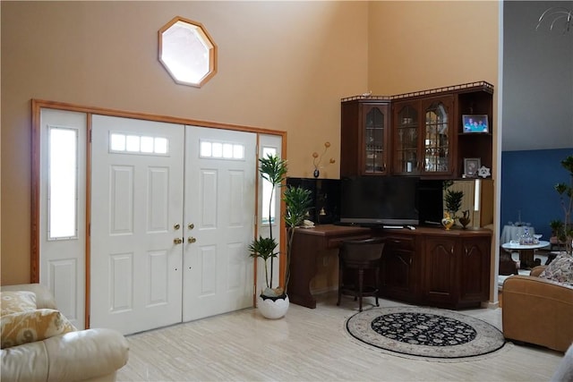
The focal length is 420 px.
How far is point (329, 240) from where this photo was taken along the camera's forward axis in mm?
4902

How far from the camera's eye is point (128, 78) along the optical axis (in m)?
3.94

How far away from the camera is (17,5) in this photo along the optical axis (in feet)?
10.9

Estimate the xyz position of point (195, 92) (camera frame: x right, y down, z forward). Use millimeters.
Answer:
(-946, -1026, 4402)

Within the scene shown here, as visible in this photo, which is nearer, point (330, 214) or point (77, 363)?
point (77, 363)

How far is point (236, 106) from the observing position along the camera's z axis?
187 inches

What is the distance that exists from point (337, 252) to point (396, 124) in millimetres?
1920

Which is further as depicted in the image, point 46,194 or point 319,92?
point 319,92

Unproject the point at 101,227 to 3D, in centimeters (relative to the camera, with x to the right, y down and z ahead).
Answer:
(-165, 33, 378)

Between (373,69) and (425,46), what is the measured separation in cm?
83

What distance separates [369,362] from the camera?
3426 millimetres

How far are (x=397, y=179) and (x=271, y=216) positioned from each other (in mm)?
1730

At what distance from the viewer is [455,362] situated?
3439 mm

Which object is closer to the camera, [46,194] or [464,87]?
[46,194]

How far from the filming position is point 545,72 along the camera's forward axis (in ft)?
24.6

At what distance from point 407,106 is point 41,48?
4199 millimetres

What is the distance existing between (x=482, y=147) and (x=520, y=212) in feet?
17.9

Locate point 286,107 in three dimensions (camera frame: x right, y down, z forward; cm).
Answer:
(-1, -104, 527)

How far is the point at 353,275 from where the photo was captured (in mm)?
5637

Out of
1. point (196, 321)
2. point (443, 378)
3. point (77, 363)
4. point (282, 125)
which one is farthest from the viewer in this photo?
point (282, 125)

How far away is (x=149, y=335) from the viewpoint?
13.1 feet

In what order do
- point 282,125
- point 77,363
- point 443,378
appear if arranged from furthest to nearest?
point 282,125
point 443,378
point 77,363

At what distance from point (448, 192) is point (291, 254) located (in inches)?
85.3
